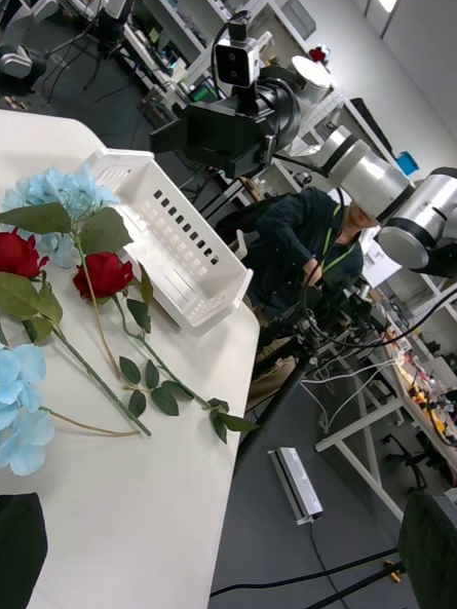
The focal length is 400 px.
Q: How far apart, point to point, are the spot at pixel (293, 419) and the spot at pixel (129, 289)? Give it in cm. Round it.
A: It's about 231 centimeters.
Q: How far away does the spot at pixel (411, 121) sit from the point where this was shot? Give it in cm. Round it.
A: 494 centimeters.
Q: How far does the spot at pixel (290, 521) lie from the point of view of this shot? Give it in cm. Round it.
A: The depth is 203 centimeters.
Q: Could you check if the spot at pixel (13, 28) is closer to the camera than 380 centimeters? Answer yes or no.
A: yes
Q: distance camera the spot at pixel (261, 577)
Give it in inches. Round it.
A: 65 inches, roughly.
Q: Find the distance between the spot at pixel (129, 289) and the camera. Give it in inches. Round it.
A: 28 inches from the camera.
